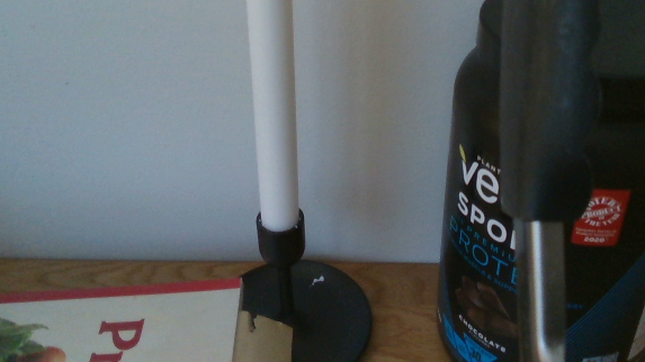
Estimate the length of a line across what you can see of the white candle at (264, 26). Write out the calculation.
Real size: about 2.0 cm
Opposite edges: (248, 27), (291, 25)
Apparent size = sqrt((291 - 248)^2 + (27 - 25)^2) = 43 px
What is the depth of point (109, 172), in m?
0.451
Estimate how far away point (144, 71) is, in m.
0.408
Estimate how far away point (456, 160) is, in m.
0.345
